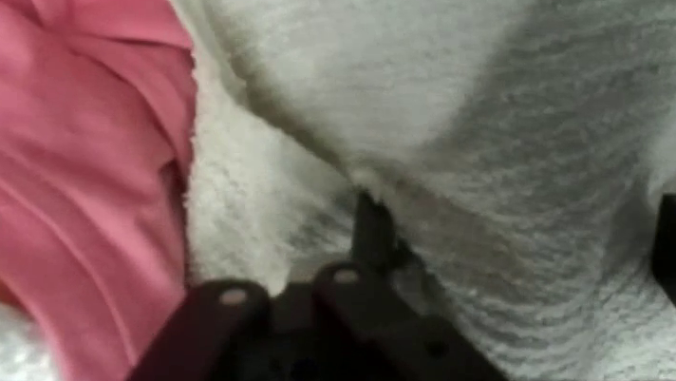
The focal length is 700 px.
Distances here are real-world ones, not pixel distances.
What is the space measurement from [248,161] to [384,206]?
0.034 m

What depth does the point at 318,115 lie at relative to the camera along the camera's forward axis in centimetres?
15.7

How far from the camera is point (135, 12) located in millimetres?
188

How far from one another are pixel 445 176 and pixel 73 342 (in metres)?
0.087

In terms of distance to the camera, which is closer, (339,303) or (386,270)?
(339,303)

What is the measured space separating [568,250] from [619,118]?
0.031 metres

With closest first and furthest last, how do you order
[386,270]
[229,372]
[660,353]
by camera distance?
[229,372] < [386,270] < [660,353]

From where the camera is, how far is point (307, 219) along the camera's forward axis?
0.159m

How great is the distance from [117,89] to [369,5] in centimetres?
7.3

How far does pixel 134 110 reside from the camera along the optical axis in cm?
17.8

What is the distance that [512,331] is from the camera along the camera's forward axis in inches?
5.93

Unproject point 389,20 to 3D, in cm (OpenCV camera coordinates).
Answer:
(1.1, -3.6, 14.5)

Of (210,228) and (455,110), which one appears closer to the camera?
(455,110)

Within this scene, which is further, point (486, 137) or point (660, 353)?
point (660, 353)

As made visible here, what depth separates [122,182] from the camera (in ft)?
0.546

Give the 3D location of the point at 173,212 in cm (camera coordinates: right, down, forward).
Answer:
(-4.0, 0.5, 17.5)

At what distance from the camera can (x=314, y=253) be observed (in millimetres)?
160

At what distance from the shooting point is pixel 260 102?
163 mm

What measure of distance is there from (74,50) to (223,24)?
48 millimetres

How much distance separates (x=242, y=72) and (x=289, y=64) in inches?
0.53

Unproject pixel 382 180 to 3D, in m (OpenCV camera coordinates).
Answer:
(0.010, -0.002, 0.154)

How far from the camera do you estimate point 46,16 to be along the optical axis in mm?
187

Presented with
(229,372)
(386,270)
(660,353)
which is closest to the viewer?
(229,372)
